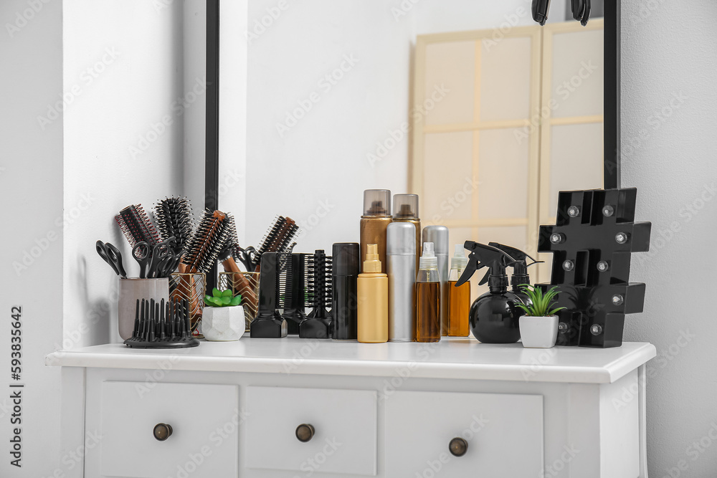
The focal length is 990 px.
How far back from the lens is the black spray bottle at x=495, y=301? Roughly is fine.
Answer:
5 feet or so.
Which has more distance from the camera: the amber liquid bottle at x=428, y=297 or point x=171, y=33?
Answer:
Point x=171, y=33, by depth.
Seen from the camera, which is farther off, point x=198, y=36 or the vent brush at x=317, y=296?
Answer:
I think point x=198, y=36.
Depth comparison between point x=616, y=297 and point x=442, y=153: which is farther?
Answer:
It's point x=442, y=153.
Work out how far the gold pump bottle at x=373, y=299 is from the camera's viewpoint. Roughly is fine.
Answer:
Its depth is about 5 feet.
Estimate the camera's range to the silver aerosol can at x=401, y=281. Roughly is fine.
Answer:
It's 6 feet away.
